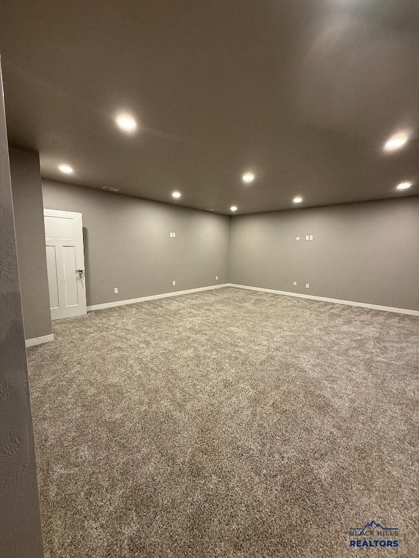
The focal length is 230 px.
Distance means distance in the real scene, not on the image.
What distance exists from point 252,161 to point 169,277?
13.1 ft

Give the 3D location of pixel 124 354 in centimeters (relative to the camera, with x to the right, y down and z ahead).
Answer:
(-107, 95, 293)

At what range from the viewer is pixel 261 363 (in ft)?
9.02

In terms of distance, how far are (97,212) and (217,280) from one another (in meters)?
4.28

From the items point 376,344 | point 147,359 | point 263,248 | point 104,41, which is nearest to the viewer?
point 104,41

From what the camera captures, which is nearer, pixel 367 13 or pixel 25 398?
pixel 25 398

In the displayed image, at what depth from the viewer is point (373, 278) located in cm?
548

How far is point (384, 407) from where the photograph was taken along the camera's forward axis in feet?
6.68

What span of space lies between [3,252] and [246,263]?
743cm

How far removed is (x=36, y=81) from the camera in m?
1.70

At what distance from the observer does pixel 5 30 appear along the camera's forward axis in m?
1.29

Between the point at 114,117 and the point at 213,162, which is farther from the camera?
the point at 213,162

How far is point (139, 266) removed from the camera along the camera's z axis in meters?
5.73

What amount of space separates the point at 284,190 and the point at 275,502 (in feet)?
15.3

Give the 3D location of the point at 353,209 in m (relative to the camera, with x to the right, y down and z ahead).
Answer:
(3.52, -1.72, 5.70)

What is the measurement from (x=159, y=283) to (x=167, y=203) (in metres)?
2.14

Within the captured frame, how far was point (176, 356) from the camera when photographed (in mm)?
2881

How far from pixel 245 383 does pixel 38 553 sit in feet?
6.19

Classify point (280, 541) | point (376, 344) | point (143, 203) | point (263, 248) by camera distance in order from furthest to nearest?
1. point (263, 248)
2. point (143, 203)
3. point (376, 344)
4. point (280, 541)

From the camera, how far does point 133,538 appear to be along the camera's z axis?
1.08m

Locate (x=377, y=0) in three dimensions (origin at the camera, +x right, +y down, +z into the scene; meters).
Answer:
(0.79, -1.31, 1.09)

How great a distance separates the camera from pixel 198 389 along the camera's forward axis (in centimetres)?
222

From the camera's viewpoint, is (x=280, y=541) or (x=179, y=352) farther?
(x=179, y=352)
